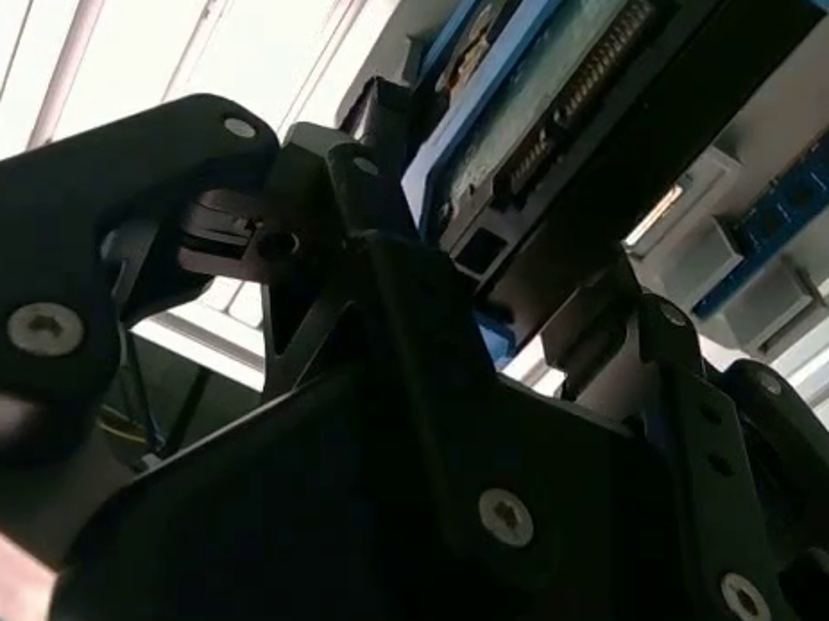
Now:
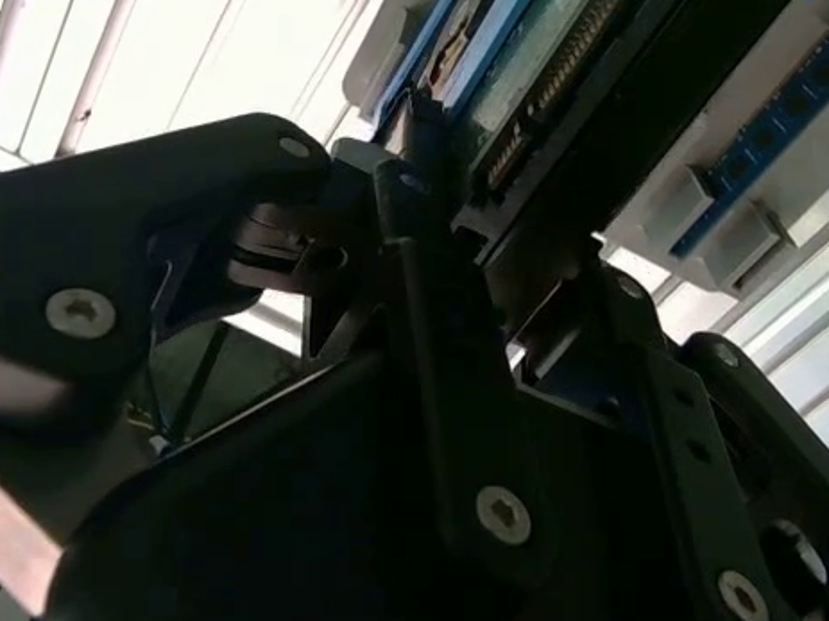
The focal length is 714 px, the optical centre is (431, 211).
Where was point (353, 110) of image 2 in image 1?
hidden
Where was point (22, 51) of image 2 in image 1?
out of view
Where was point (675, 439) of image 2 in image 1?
on the gripper
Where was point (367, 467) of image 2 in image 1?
on the gripper
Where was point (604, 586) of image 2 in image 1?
on the gripper
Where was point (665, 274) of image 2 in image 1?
hidden
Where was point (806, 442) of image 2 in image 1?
on the gripper
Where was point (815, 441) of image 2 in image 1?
on the gripper
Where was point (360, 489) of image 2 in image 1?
on the gripper
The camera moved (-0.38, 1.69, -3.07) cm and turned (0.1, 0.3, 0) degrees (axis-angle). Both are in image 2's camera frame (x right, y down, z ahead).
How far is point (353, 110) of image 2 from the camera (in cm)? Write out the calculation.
In image 1: hidden, so can't triangulate
Depth: about 31.2 cm
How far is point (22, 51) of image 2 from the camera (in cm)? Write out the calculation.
In image 1: out of view, so can't triangulate
Depth: about 30.5 cm
